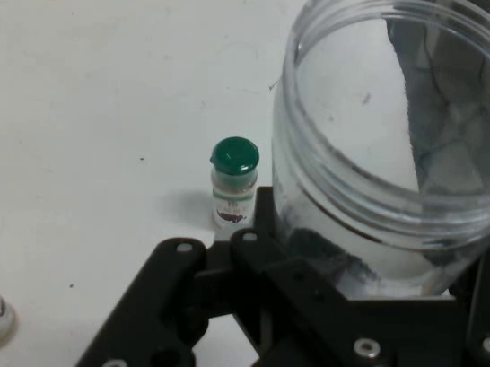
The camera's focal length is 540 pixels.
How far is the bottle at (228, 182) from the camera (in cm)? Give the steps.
Real size ≈ 3.4 cm
Endpoints: (212, 182), (255, 182)
Size in pixels = 255 - 212 = 43 px
Distance = focal length * real size / size in pixels = 540 * 3.4 / 43 = 42.7 cm
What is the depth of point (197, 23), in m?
0.659
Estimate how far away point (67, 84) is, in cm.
59.0
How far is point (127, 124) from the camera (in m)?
0.562
